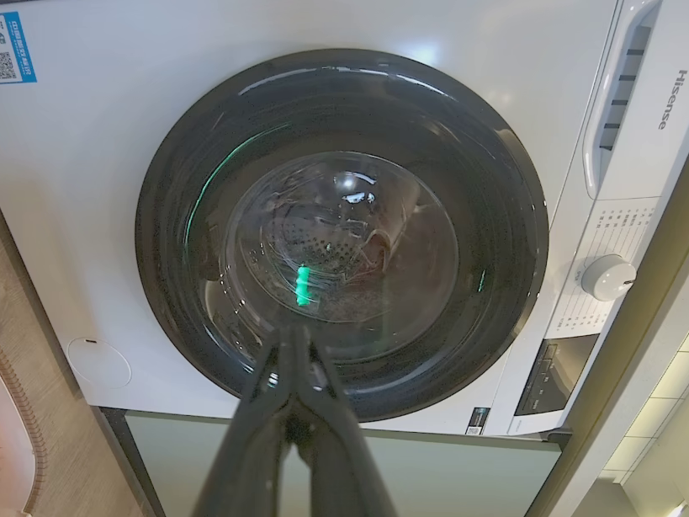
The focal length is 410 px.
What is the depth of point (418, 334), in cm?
55.8
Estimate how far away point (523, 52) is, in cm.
36.4
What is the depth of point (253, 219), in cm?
50.9
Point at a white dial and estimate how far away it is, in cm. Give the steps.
Pixel: (607, 276)
Endpoints: (593, 296), (622, 257)
Apparent span = √((622 − 593)² + (296 − 257)²) = 49 px
True span ≈ 5.3 cm
Depth = focal length × true span / apparent span = 410 × 5.3 / 49 = 44.3 cm
